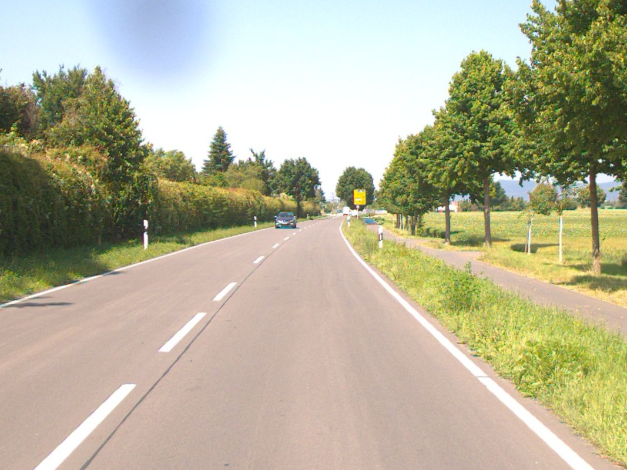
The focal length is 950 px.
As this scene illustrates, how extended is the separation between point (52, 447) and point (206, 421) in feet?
4.16

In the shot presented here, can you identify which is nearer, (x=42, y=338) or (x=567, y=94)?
(x=42, y=338)

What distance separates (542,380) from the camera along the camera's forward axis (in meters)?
8.16

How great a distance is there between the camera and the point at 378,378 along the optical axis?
8.93 m

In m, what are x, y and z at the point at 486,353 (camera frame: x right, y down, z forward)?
(1.88, 1.22, 10.29)

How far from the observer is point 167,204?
46142 mm

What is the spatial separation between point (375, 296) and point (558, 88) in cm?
970

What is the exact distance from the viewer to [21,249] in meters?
24.2

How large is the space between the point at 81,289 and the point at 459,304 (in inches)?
334

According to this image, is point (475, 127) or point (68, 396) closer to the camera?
point (68, 396)

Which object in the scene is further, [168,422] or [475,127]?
[475,127]

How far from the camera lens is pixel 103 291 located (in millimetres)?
18455

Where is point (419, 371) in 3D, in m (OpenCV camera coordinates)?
(1.05, 1.28, 9.37)

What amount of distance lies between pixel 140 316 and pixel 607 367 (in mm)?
7900

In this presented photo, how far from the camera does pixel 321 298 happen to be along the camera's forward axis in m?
17.2

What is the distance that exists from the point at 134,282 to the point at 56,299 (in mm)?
3652

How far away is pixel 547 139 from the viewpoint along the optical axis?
26.9m

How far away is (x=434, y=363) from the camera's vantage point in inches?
389

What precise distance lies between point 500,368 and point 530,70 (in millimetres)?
18222

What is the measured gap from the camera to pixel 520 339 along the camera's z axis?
10.3 meters

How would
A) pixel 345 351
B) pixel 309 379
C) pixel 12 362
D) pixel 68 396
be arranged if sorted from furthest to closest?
pixel 345 351
pixel 12 362
pixel 309 379
pixel 68 396

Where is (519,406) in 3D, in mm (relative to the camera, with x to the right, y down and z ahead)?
(1671, 1327, 7698)

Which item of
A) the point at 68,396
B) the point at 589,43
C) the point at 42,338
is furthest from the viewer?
the point at 589,43
